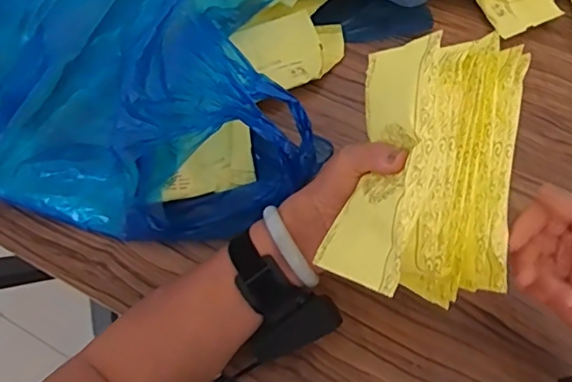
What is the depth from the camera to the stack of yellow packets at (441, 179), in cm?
39.0
